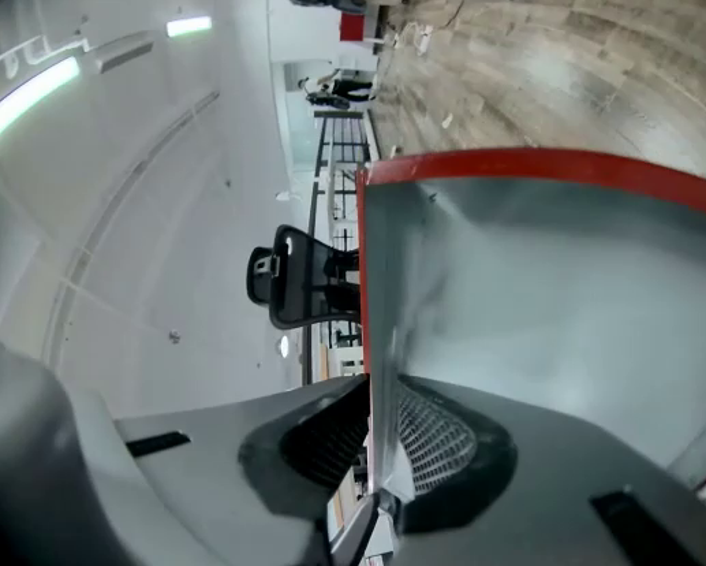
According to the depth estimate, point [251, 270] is 92.6 cm from the camera.
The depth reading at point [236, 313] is 450.8 cm.
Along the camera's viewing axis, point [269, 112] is 368.5 cm out.
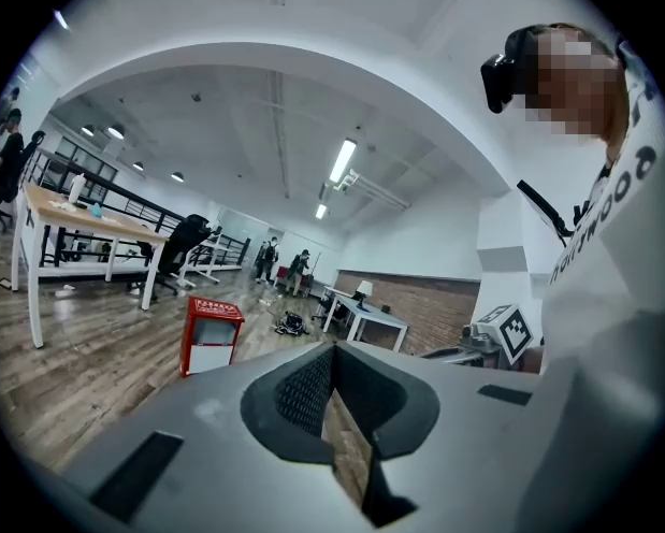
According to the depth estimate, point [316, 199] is 548.8 cm from the camera.
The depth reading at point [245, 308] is 247.2 cm.
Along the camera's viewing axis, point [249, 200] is 519.3 cm out.
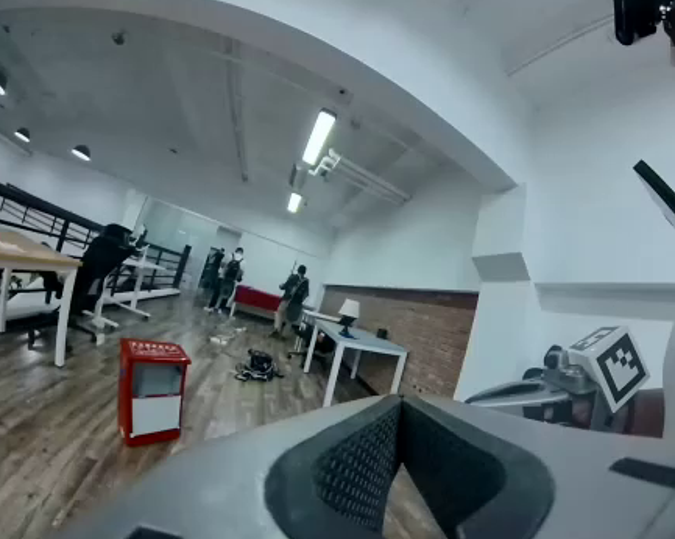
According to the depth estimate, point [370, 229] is 433.8 cm from the camera.
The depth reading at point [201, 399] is 172.9 cm.
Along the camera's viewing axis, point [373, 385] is 279.7 cm out.
